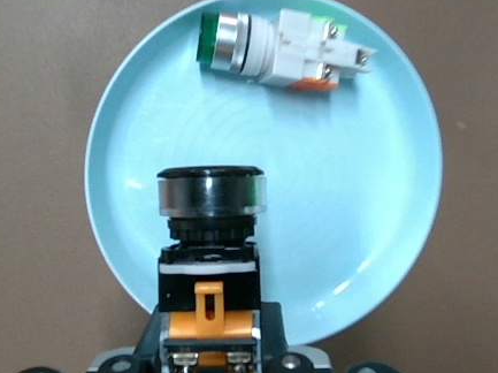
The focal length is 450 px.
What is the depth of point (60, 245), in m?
0.223
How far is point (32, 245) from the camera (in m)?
0.221
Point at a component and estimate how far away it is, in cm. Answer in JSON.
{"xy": [303, 52], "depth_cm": 20.1}
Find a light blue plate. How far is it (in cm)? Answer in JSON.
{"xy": [349, 155], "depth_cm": 24.3}
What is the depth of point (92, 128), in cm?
20.4
